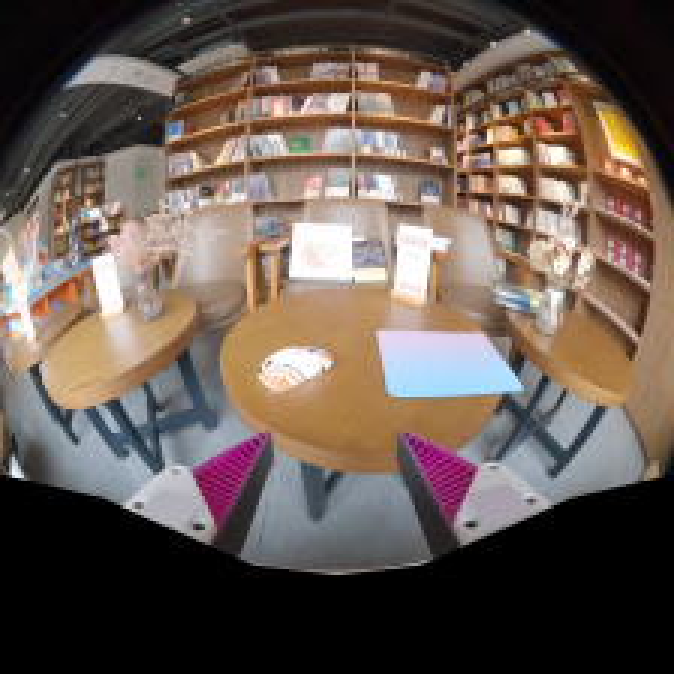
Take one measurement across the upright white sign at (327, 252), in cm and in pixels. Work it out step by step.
Real span ≈ 28.0 cm
Opposite edges: (290, 252), (350, 252)
Apparent span = 350 - 290 = 60 px
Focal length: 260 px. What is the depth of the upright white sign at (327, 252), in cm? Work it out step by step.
Distance = focal length * real span / apparent span = 260 * 28.0 / 60 = 121.3 cm
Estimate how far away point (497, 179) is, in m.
2.266
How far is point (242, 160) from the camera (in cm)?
164.9
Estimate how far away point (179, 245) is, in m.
0.537
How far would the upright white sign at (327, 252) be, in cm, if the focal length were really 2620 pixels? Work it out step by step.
Distance = focal length * real span / apparent span = 2620 * 28.0 / 60 = 1222.7 cm
